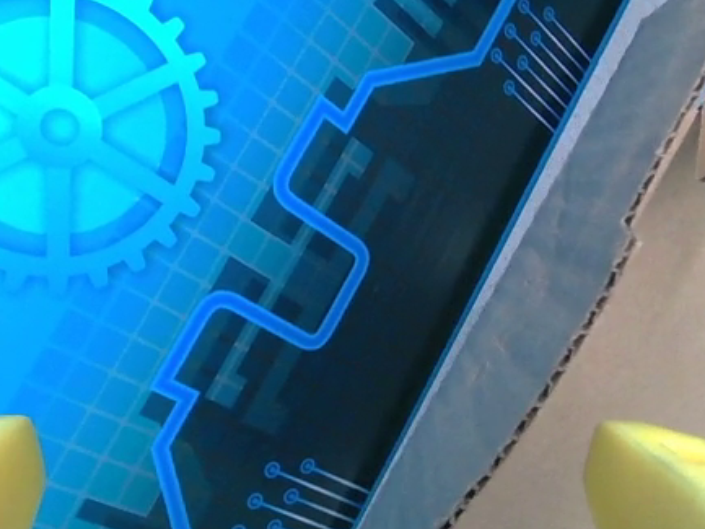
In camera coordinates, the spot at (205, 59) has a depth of 57.3 centimetres.
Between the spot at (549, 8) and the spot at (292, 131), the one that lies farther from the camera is the spot at (549, 8).
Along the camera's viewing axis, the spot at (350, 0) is 63.7 centimetres out.
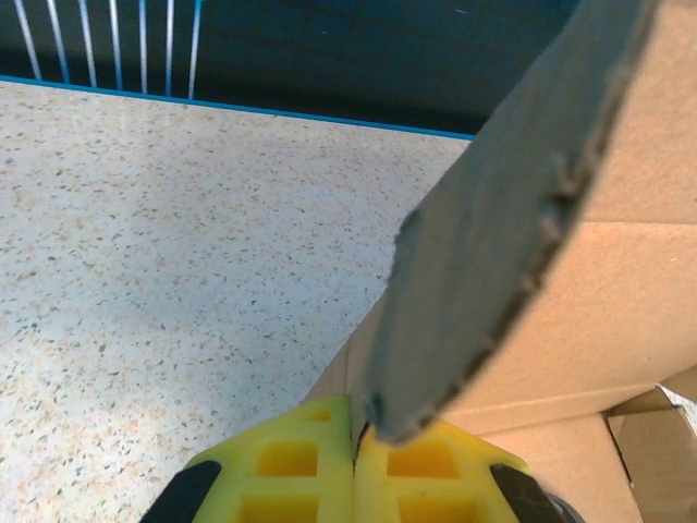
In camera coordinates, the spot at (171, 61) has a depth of 33.8 centimetres.
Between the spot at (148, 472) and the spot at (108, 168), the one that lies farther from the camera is the spot at (108, 168).
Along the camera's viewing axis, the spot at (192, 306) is 27.0 centimetres out.
